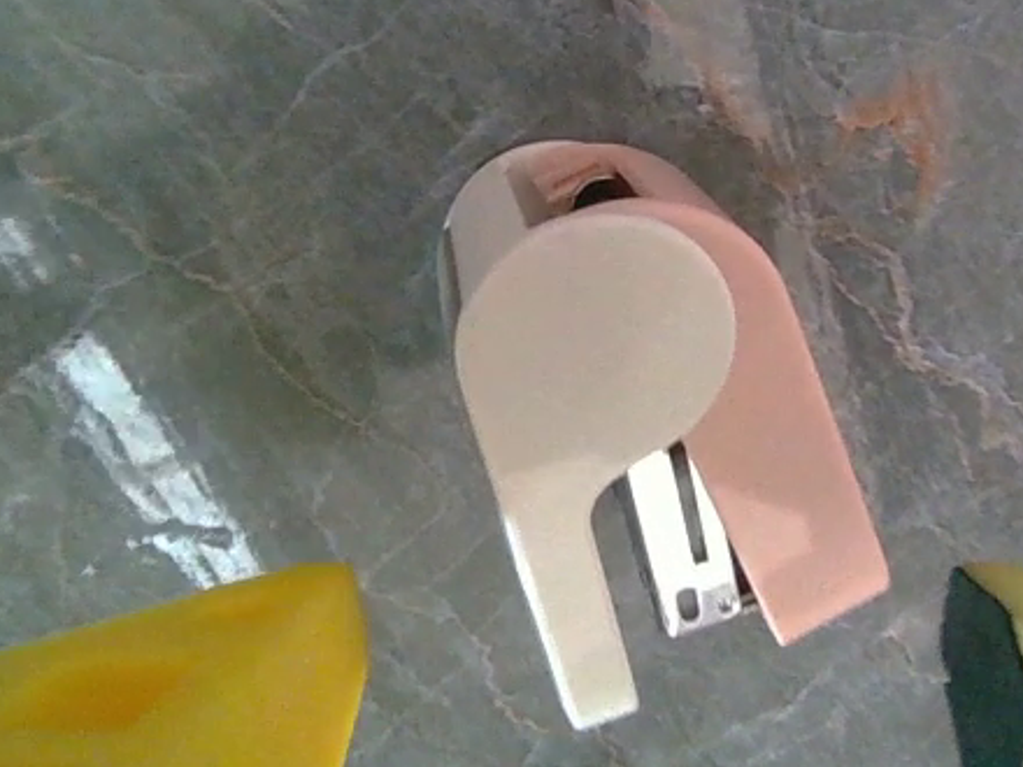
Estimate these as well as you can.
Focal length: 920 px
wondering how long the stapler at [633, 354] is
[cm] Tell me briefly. Measured along its longest side, the stapler at [633, 354] is about 5.9 centimeters.
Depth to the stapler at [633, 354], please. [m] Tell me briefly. The stapler at [633, 354] has a depth from the camera of 0.084 meters.
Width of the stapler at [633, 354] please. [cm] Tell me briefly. The stapler at [633, 354] has a width of 3.4 centimeters.
